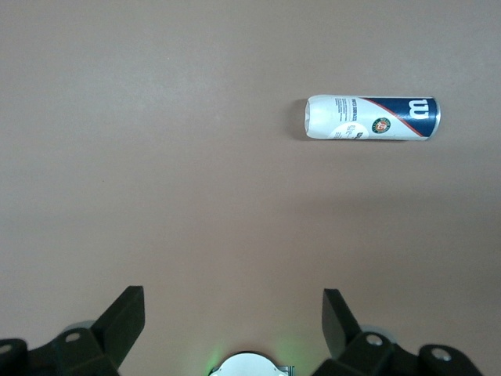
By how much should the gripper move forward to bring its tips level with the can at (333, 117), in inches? 13.7 inches
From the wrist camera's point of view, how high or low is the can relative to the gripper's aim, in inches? 6.1 inches up
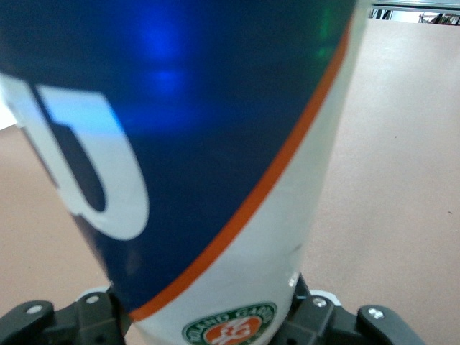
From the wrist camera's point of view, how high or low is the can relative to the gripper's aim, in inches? 3.2 inches up
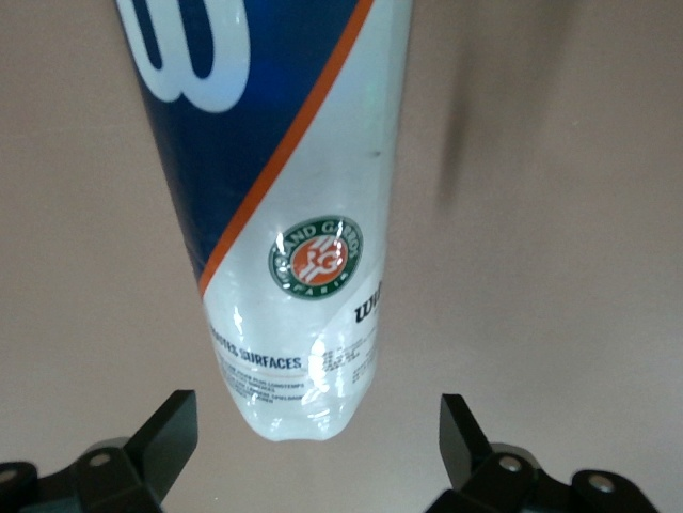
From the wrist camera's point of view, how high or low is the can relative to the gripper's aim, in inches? 4.1 inches up
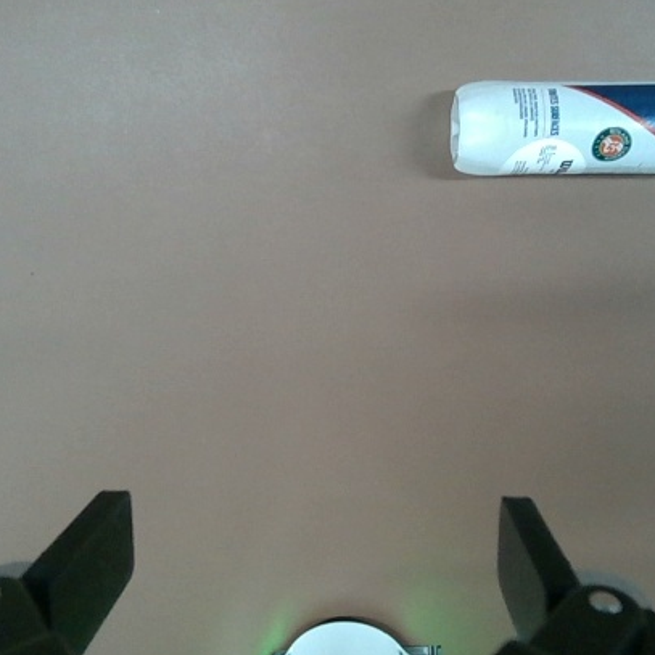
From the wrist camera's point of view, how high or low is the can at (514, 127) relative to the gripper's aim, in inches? 6.4 inches up
